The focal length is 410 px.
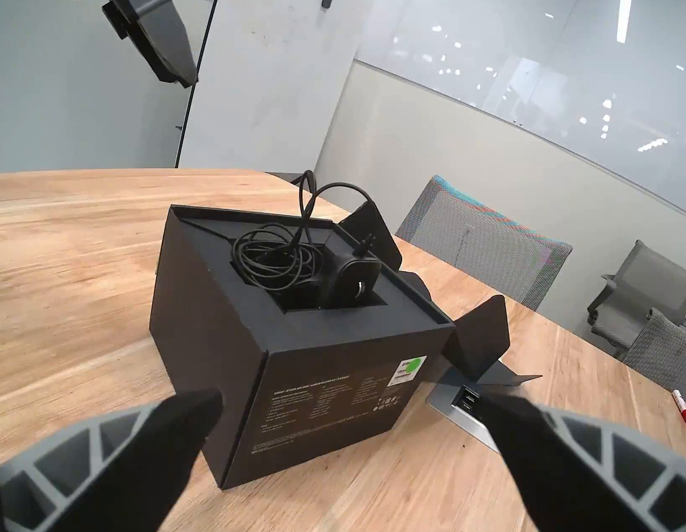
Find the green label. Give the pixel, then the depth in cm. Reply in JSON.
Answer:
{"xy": [412, 364], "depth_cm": 39.4}

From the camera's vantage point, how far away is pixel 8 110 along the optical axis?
1551mm

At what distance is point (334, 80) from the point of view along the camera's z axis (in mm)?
2792

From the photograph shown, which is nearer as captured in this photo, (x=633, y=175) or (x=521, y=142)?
(x=633, y=175)

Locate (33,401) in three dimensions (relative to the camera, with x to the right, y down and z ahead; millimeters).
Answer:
(-270, 116, 318)

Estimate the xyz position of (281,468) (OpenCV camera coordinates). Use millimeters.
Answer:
(-57, 183, 355)

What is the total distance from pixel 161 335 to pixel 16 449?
17.4 cm

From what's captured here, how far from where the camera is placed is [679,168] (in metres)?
2.060

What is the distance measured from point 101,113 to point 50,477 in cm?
232.4

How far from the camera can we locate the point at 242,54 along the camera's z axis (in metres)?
2.122

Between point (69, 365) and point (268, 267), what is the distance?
22.0 centimetres

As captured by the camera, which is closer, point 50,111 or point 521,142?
point 50,111

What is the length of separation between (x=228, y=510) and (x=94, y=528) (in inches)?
11.62

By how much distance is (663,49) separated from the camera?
1.984m

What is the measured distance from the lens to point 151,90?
2.072 meters

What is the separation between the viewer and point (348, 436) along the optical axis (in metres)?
0.400

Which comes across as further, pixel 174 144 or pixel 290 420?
pixel 174 144

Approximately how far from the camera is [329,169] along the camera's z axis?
3206mm
